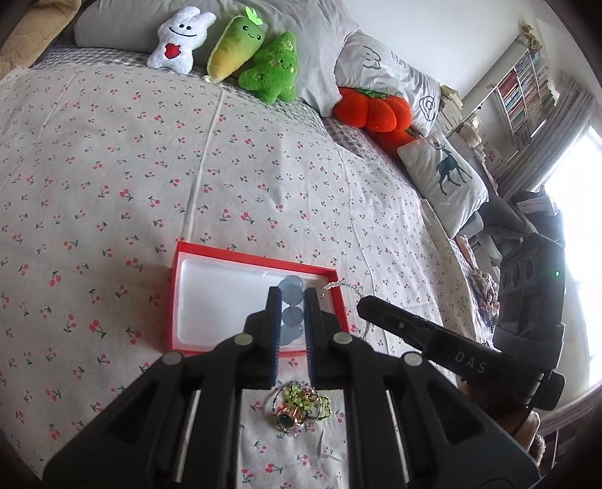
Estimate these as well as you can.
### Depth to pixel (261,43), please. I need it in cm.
41.7

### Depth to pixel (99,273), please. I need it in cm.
16.2

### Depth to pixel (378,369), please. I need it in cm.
6.2

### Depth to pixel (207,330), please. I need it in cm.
17.2

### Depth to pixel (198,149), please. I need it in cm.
30.8

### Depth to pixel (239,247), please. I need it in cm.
27.2

